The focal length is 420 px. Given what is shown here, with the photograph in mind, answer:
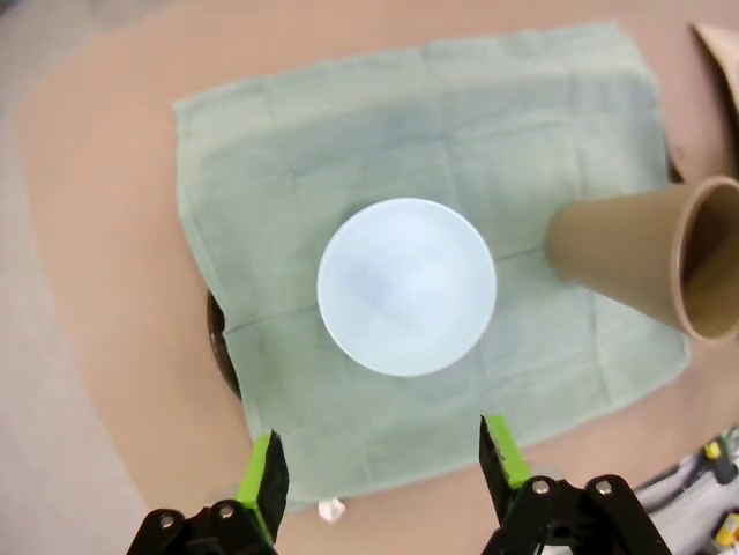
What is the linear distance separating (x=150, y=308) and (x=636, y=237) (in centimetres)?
34.5

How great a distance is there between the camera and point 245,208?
28.7 cm

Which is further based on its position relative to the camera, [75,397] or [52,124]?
[75,397]

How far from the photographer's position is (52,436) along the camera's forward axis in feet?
1.072

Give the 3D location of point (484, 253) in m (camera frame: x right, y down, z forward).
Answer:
(0.075, -0.020, 0.262)

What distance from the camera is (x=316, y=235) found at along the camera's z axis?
0.302m

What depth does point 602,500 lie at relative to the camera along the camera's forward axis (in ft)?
0.259

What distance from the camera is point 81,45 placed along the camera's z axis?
0.884 feet

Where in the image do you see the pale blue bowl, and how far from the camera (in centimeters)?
(407, 286), 28.4 centimeters

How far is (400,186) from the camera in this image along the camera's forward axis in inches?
11.87

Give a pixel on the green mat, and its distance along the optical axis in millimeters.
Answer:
[290,128], 277 millimeters

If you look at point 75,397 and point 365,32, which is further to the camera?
point 75,397

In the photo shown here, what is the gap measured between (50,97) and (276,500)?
38.7 cm

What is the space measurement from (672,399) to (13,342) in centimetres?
69.0

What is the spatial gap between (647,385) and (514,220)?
0.205 m

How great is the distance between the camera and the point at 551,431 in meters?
0.323

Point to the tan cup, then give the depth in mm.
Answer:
[647, 266], 180 mm

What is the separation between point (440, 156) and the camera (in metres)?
0.298

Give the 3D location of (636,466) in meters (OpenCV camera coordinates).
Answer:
(0.299, 0.202, 0.369)
